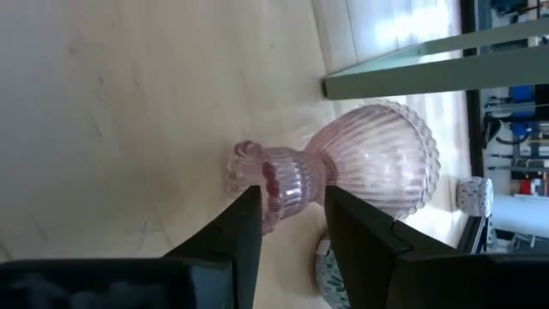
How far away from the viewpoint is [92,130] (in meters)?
0.092

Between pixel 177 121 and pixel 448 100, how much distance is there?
40.6 centimetres

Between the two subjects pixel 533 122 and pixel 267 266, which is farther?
pixel 533 122

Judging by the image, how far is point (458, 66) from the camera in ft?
0.401

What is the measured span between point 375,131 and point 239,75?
6.9 centimetres

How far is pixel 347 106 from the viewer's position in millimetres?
200

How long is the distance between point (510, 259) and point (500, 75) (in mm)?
111

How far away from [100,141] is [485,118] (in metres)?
0.588

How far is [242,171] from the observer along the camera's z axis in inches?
5.10

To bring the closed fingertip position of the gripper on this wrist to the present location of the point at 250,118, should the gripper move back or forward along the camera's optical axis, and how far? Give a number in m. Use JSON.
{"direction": "forward", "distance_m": 0.030}

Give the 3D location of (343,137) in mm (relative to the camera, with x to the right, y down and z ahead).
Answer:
(33, -7, 130)

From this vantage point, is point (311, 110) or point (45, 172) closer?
point (45, 172)

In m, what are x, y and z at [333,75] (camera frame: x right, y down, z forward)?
(0.037, -0.048, 0.174)

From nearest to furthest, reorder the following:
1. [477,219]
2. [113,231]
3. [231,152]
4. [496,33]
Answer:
[113,231] → [231,152] → [496,33] → [477,219]

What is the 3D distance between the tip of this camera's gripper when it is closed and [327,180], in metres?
0.024

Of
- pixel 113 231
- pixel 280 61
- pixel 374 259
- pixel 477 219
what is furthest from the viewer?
pixel 477 219

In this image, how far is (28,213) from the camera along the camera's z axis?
81 mm

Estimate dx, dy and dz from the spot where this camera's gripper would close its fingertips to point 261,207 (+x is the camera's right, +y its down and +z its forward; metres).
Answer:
(-0.015, -0.001, -0.018)

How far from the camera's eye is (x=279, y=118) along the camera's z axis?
15.3cm

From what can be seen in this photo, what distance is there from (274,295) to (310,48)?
14.6 cm

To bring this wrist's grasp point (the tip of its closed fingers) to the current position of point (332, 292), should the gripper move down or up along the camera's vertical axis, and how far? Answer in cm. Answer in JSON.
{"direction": "down", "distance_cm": 6.2}

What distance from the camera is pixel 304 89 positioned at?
6.61 inches

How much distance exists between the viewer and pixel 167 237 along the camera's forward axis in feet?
0.364

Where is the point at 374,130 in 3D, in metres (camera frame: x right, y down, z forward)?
(0.047, -0.011, 0.129)

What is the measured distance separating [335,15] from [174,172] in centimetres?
15.2

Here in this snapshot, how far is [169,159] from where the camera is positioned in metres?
0.111

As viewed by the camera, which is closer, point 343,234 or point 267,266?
point 343,234
